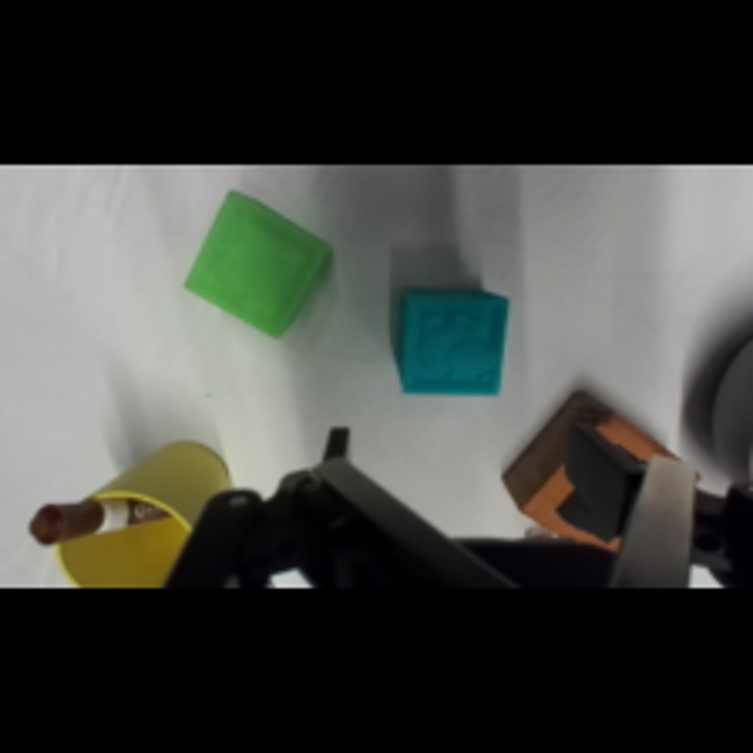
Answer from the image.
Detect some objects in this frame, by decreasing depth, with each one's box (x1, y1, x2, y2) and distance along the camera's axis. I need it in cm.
1. yellow cup: [57, 444, 232, 588], 24.4 cm
2. teal block: [400, 289, 508, 397], 22.6 cm
3. green block: [185, 192, 333, 340], 21.0 cm
4. brown marker: [30, 501, 168, 545], 19.0 cm

